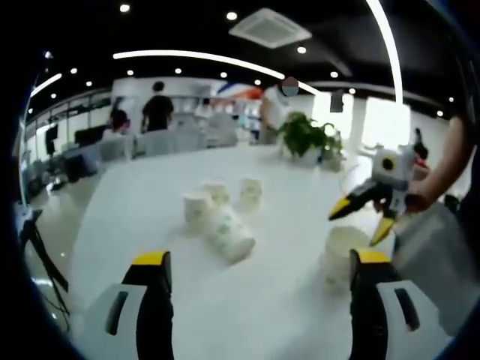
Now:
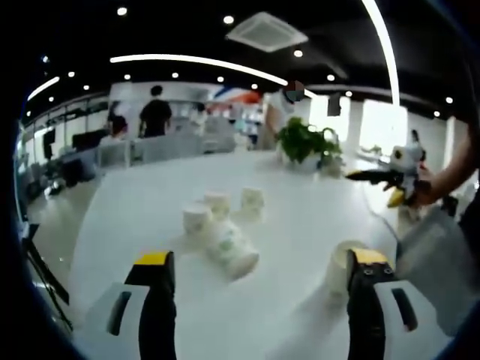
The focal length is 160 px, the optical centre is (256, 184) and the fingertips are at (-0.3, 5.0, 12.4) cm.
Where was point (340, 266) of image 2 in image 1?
[335, 252]
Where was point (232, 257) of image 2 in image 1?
[228, 241]
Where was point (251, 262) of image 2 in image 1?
[248, 246]
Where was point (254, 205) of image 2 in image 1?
[253, 193]
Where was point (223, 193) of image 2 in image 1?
[222, 182]
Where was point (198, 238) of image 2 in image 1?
[197, 223]
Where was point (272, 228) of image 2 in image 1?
[270, 216]
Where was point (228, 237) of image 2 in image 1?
[225, 222]
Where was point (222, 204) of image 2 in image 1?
[222, 192]
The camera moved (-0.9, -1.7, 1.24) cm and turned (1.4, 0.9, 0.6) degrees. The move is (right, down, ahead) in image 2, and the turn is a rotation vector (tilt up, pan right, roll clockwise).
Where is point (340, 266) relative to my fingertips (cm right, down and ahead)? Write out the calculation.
In image 1: (335, 252)
Lens distortion: too large to triangulate
Depth by eye ≈ 15.6 cm
Right of the camera ≈ 10.2 cm
Down from the camera ≈ 9.9 cm
Offset = (right, down, depth) − fingertips = (10.2, 9.9, 15.6) − (-0.3, 5.0, 12.4) = (10.5, 4.9, 3.2) cm
Between the fingers? no
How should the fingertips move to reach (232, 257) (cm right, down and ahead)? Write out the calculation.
In image 1: (228, 241)
Lens distortion: too large to triangulate
Depth by eye ≈ 22.6 cm
Right of the camera ≈ -3.8 cm
Down from the camera ≈ 11.2 cm
Offset = (right, down, depth) − fingertips = (-3.8, 11.2, 22.6) − (-0.3, 5.0, 12.4) = (-3.5, 6.2, 10.2) cm
Between the fingers? no
